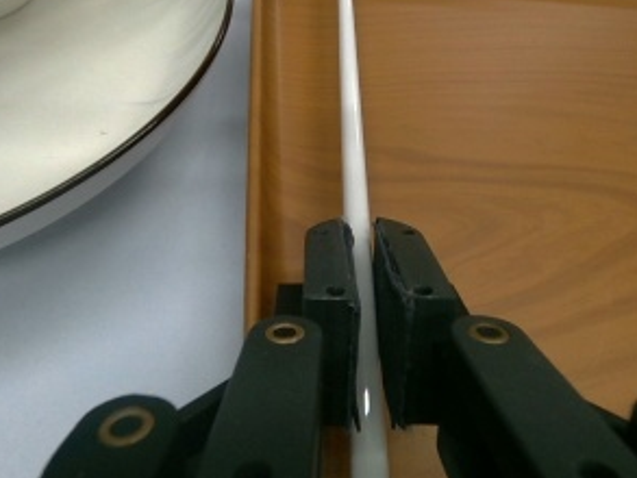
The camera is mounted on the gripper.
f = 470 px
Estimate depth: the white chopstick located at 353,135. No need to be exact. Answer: About 0.13 m.
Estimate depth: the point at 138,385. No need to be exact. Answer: About 0.10 m.
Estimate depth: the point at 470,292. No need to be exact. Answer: About 0.12 m.
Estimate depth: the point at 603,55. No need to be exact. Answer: About 0.18 m.
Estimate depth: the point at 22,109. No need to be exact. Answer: About 0.12 m.
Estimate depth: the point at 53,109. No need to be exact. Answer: About 0.12 m.
